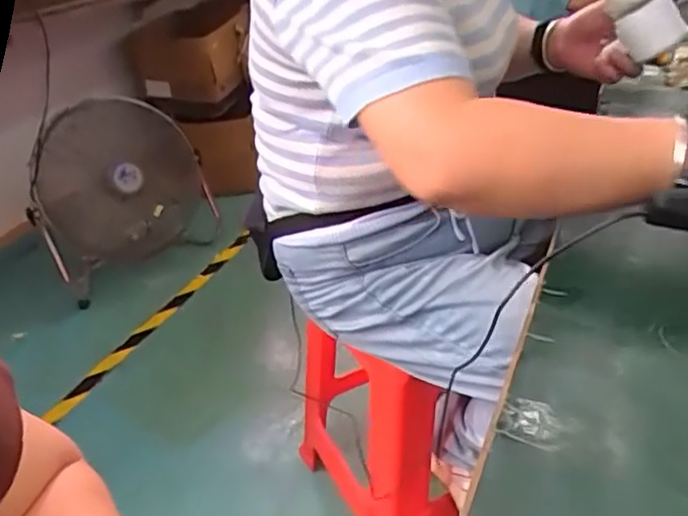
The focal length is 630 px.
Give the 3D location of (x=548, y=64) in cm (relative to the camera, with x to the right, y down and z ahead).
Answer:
(24.7, -23.4, 75.6)

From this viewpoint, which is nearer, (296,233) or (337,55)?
(337,55)

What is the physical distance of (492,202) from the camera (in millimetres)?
490

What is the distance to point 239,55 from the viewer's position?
205.2cm

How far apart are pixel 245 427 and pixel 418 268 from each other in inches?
29.00

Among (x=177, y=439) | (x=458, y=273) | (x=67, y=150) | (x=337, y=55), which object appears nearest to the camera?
(x=337, y=55)

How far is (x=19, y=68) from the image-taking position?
1390 millimetres

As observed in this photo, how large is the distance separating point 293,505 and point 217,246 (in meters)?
0.953

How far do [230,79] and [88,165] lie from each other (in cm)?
63.9

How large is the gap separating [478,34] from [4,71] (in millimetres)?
1190

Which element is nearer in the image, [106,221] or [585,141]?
[585,141]

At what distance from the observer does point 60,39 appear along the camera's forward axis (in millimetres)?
1359

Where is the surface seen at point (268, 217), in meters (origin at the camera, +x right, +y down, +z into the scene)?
(-0.097, -0.052, 0.802)

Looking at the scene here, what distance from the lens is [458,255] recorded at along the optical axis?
0.739 metres

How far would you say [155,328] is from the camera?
158.9 centimetres

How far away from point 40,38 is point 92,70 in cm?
23.8

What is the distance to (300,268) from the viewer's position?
30.40 inches

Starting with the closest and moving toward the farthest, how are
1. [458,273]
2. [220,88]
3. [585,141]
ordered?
[585,141] → [458,273] → [220,88]

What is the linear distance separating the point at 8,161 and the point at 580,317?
1489mm

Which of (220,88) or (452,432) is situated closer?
(452,432)

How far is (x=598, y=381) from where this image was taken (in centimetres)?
38.1

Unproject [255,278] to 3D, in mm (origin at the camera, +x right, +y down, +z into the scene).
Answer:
(-240, 55, 1688)

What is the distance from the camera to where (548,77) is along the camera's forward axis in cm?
77.8
